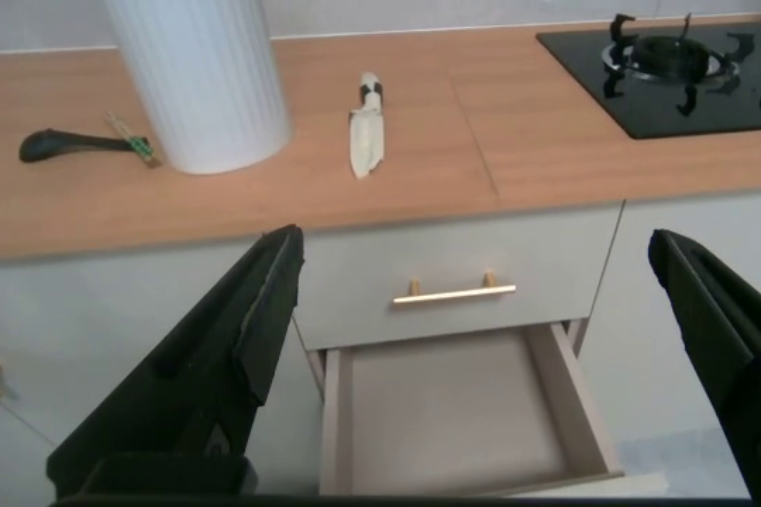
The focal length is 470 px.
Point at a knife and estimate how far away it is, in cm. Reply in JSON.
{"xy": [368, 127], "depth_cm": 48.6}
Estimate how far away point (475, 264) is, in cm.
46.6
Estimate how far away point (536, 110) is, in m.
0.53
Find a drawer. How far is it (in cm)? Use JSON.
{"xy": [462, 414], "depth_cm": 61.2}
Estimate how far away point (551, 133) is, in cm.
48.9
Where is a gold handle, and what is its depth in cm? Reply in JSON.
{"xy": [491, 289], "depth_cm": 47.0}
